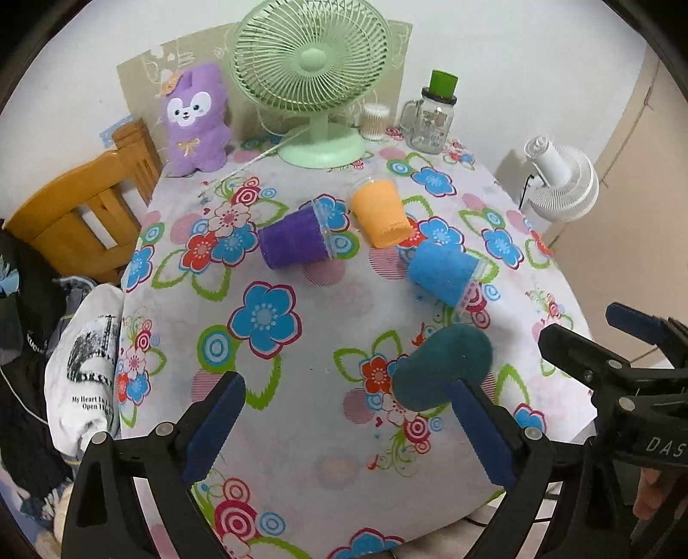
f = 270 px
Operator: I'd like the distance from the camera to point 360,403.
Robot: 10.0 in
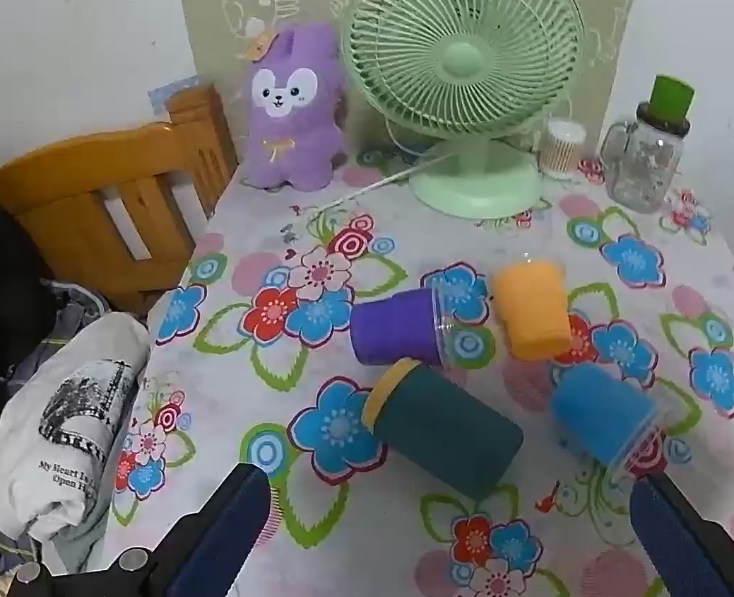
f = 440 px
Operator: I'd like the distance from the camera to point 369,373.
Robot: 15.1 in
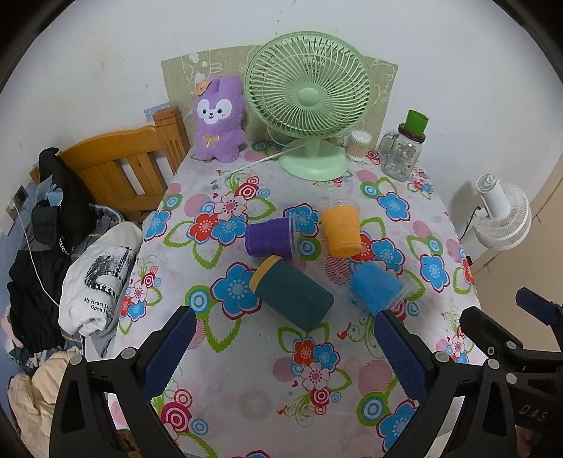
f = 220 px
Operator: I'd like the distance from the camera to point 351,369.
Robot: 10.5 in
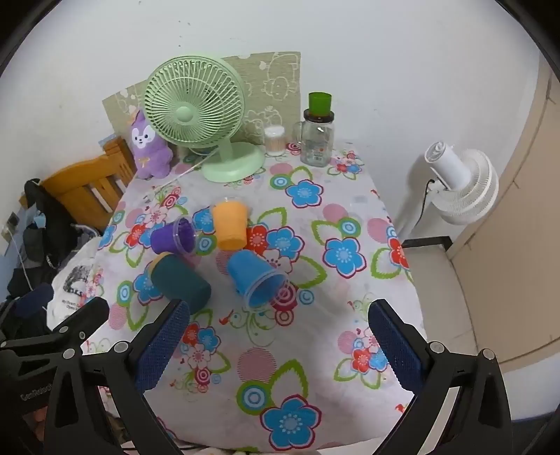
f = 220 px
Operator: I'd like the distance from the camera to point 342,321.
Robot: 12.2 in
